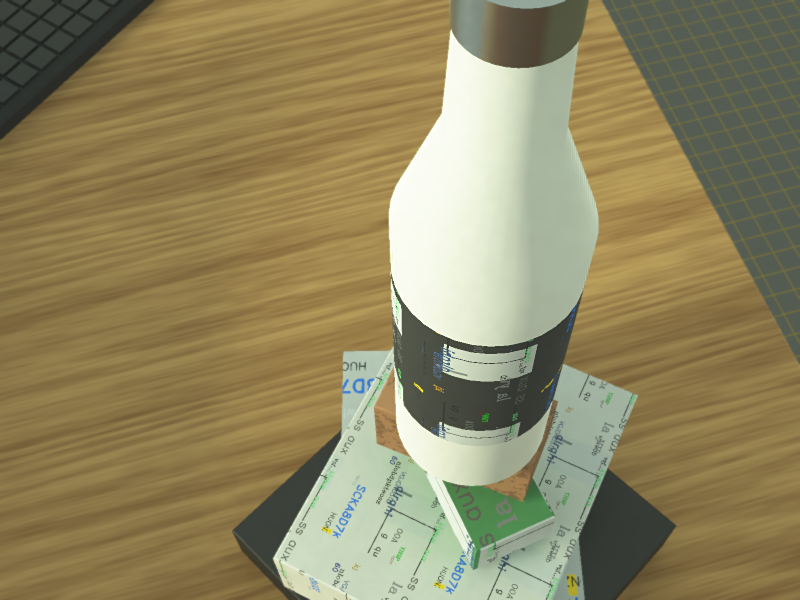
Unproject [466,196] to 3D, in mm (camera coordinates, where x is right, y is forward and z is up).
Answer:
(17, 257, 26)

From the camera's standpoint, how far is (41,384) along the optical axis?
0.619m

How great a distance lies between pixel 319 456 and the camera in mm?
554

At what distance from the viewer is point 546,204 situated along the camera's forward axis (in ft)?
0.852

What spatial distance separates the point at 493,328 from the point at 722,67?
4.695 ft

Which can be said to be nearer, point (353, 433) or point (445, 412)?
point (445, 412)

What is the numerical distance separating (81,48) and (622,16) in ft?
3.652

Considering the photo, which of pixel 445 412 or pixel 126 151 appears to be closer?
pixel 445 412

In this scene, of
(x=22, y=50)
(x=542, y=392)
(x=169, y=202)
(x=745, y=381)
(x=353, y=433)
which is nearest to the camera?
(x=542, y=392)

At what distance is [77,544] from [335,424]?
0.520ft

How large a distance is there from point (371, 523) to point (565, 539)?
86 mm

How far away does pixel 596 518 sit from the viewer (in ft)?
1.754

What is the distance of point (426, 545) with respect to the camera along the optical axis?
0.452m

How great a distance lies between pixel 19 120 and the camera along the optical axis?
720mm

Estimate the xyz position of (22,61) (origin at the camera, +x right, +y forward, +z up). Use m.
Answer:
(-0.272, 0.735, 0.172)

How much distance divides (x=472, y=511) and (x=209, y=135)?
1.269 ft

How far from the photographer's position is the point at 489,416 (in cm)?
34.0

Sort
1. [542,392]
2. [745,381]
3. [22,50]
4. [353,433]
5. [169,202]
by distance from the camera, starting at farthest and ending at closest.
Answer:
1. [22,50]
2. [169,202]
3. [745,381]
4. [353,433]
5. [542,392]

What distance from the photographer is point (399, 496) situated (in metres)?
0.463

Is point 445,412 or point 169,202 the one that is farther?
point 169,202

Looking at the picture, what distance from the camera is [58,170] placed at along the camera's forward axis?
702 millimetres

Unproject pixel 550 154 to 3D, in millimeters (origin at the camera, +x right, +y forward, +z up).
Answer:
(37, 250, 36)

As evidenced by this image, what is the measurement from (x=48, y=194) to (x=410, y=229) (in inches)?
18.95
